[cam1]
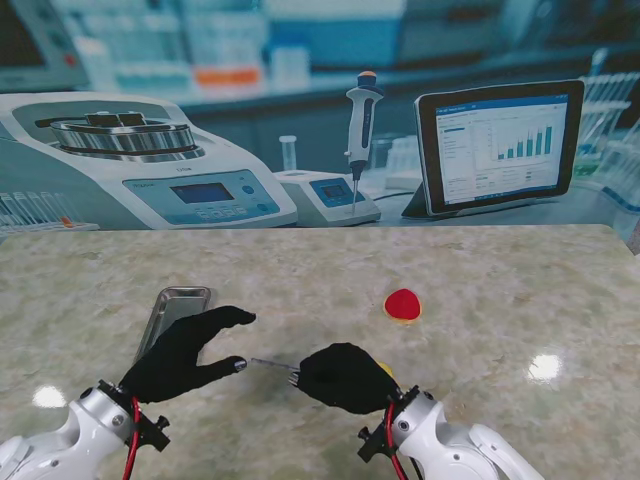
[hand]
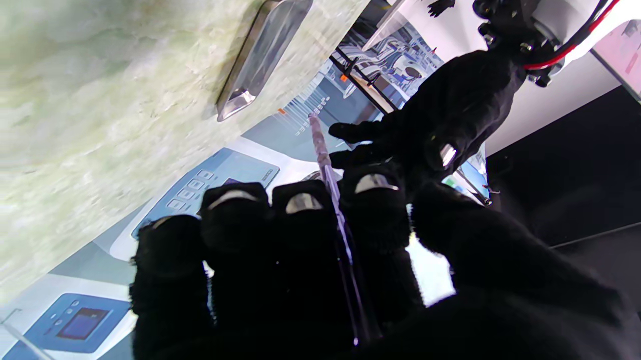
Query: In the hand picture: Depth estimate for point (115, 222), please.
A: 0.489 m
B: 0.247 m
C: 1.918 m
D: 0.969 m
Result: A
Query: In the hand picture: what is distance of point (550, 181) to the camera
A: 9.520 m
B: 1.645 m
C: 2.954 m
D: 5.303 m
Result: C
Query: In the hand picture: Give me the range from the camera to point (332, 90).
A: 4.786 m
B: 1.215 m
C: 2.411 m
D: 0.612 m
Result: B
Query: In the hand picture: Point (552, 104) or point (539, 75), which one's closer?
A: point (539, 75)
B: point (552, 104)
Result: A
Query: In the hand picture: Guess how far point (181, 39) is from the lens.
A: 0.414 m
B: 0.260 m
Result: B
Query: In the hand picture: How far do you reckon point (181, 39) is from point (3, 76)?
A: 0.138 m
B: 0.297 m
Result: A
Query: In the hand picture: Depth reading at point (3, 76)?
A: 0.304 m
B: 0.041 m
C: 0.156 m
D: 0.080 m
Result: C
